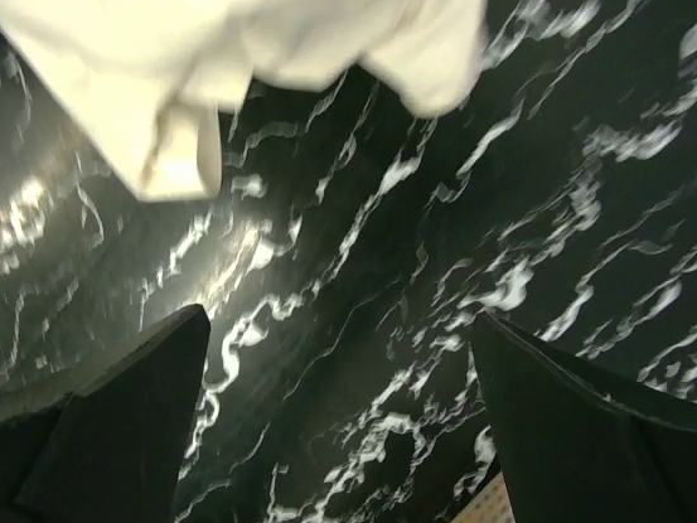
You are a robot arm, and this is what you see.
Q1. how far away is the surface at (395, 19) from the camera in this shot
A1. 0.275 meters

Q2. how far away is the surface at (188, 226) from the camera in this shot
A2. 0.341 meters

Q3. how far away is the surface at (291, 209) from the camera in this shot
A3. 0.347 meters

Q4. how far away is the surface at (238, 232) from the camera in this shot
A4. 0.346 meters

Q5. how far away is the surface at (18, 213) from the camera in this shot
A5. 0.327 meters

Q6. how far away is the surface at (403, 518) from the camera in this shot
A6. 0.422 meters

